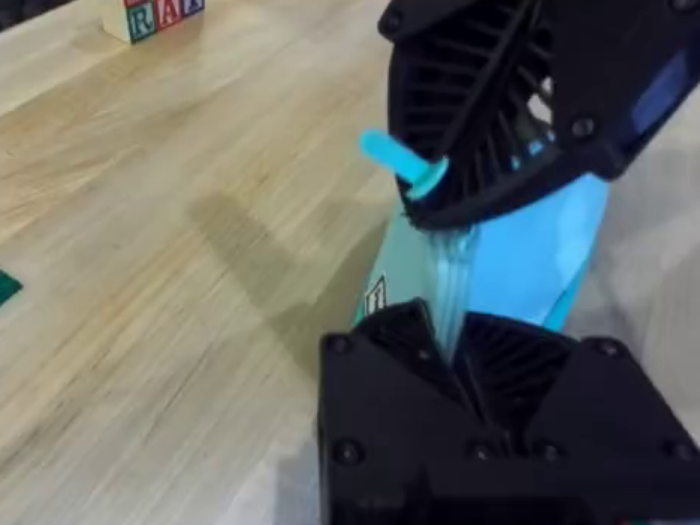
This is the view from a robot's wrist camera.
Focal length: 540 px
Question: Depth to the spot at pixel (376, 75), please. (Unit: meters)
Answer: 0.438 meters.

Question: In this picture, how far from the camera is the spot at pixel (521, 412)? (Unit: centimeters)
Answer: 12.4 centimeters.

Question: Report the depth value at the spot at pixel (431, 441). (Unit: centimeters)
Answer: 10.9 centimeters.

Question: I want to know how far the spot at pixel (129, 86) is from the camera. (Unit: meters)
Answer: 0.385 meters.

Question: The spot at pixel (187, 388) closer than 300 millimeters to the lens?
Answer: Yep.

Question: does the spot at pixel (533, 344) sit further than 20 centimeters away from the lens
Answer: Nope.

